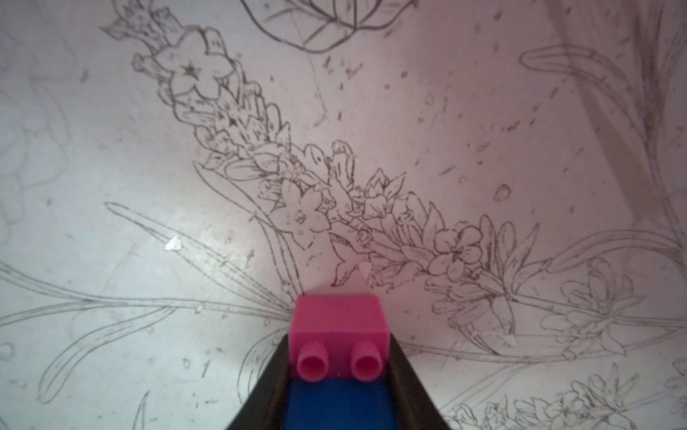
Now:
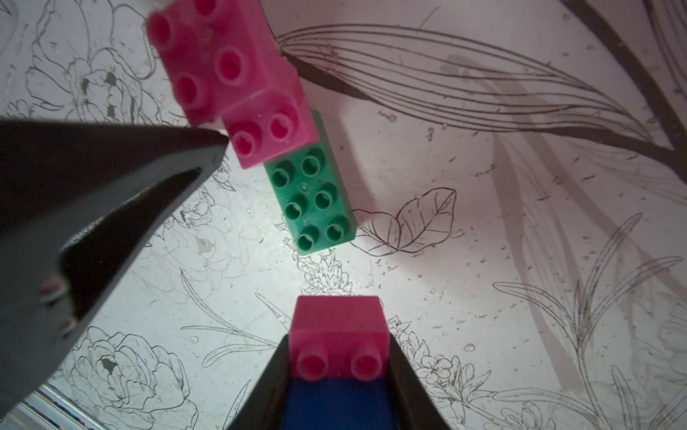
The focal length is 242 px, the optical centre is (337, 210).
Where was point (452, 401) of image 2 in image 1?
[492, 299]
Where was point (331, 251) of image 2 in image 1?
[233, 62]
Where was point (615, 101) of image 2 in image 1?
out of view
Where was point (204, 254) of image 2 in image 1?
out of view
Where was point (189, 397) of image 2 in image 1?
out of view
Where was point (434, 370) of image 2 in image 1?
[456, 253]
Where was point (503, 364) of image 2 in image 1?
[554, 207]
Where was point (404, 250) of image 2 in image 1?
[367, 27]
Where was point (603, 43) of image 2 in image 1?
out of view
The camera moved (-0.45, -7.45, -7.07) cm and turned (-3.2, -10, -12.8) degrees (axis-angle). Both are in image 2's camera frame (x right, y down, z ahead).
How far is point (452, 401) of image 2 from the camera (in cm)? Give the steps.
Match in image 1: (492, 299)
Lens distortion: small, but non-square pixels can throw off triangulation
Depth by eye: about 16.2 cm
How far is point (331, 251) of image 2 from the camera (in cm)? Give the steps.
Match in image 1: (233, 62)
Lens distortion: small, but non-square pixels can throw off triangulation
Depth by eye: about 14.7 cm
